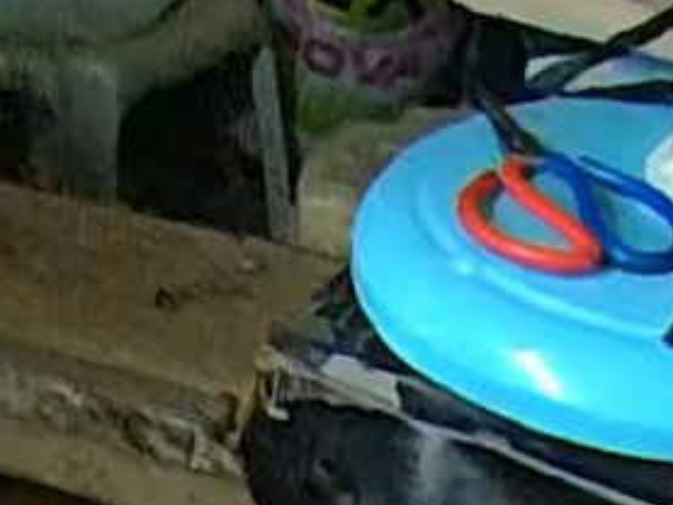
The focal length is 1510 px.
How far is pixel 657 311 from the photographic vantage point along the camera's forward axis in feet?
2.109

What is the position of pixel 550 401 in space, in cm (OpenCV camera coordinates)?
(9.1, 6.4, 64.2)

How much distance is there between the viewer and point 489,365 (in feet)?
2.148

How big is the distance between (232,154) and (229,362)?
1.091m

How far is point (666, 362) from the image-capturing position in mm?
631

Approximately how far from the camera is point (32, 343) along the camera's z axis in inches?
42.13

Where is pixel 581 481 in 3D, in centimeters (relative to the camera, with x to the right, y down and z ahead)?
(10.4, 9.7, 64.0)

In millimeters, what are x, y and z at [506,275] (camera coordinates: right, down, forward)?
(75, 10, 668)

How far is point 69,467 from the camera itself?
1.054 meters

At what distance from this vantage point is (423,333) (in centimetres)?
68.3

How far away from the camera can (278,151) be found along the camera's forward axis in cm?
218.0

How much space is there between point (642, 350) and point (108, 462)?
1.655 feet

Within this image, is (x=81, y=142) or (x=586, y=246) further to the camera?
(x=81, y=142)

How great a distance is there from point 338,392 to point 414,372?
37 mm

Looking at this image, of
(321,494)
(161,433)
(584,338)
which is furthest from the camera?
(161,433)

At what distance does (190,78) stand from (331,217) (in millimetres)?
743

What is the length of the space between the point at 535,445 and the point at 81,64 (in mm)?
1323

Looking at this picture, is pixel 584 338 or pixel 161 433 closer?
pixel 584 338

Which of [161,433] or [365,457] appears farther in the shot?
[161,433]

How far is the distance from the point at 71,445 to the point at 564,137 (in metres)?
0.406

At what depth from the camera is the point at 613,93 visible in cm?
86.7

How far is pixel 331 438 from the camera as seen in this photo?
2.269 ft

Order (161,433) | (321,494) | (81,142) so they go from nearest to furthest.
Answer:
1. (321,494)
2. (161,433)
3. (81,142)
